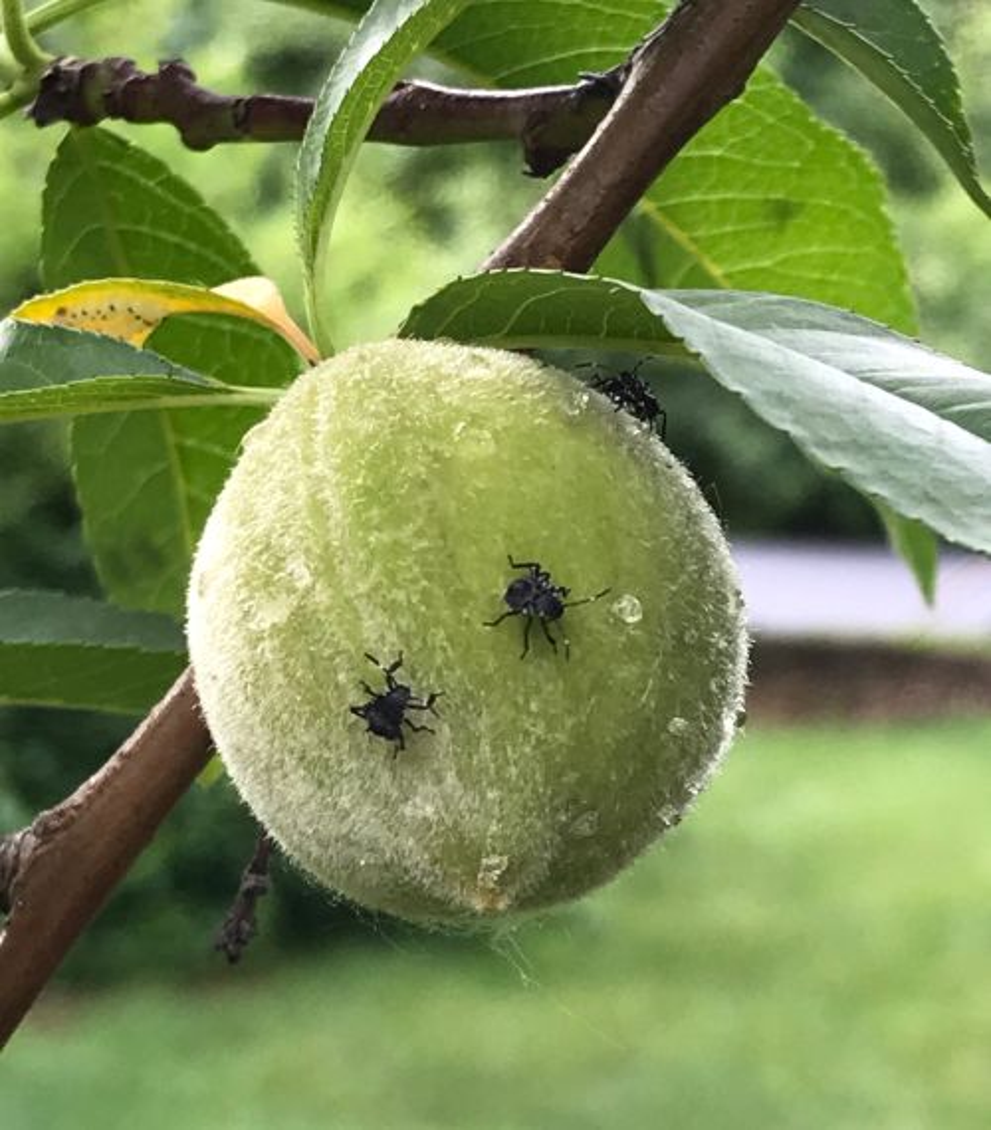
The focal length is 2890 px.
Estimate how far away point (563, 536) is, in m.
0.20
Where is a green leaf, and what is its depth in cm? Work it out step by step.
Position in the image: (177, 443)
Opposite edges: (133, 145), (173, 613)
Size in pixels = √((173 − 133)² + (613 − 145)²) = 470 px
Real size ≈ 5.0 cm
Distance from the camera = focal length × real size ÷ size in pixels = 2890 × 5.0 ÷ 470 = 30.7 cm
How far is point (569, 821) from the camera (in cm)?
20.2
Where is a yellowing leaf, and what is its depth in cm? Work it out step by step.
Position in the image: (155, 306)
Opposite edges: (20, 306), (290, 318)
Size in pixels = √((290 − 20)² + (318 − 306)²) = 270 px
Real size ≈ 2.2 cm
Distance from the camera = focal length × real size ÷ size in pixels = 2890 × 2.2 ÷ 270 = 23.5 cm
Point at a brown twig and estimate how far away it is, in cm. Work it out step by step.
Position in the image: (290, 117)
Opposite edges: (34, 100), (599, 117)
Size in pixels = √((599 − 34)² + (117 − 100)²) = 565 px
Real size ≈ 5.3 cm
Distance from the camera = focal length × real size ÷ size in pixels = 2890 × 5.3 ÷ 565 = 27.1 cm
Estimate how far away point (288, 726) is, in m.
0.21
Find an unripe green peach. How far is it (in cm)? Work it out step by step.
Position in the image: (427, 587)
Opposite edges: (343, 353), (577, 893)
Size in pixels = √((577 − 343)² + (893 − 353)²) = 589 px
Real size ≈ 4.2 cm
Distance from the camera = focal length × real size ÷ size in pixels = 2890 × 4.2 ÷ 589 = 20.6 cm
